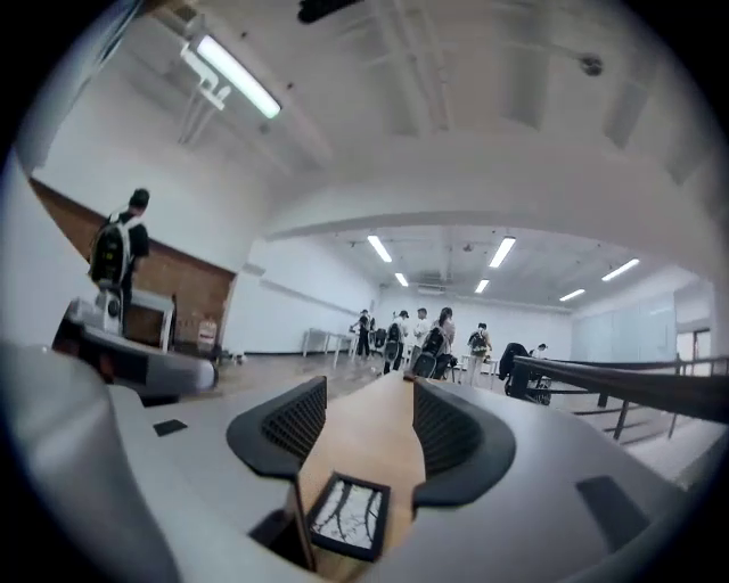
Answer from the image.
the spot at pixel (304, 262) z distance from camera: 150 inches
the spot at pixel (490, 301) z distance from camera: 197 inches
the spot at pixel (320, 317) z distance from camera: 180 inches
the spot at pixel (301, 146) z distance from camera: 84 inches
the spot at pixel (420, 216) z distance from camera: 63 inches
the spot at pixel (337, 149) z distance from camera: 88 inches
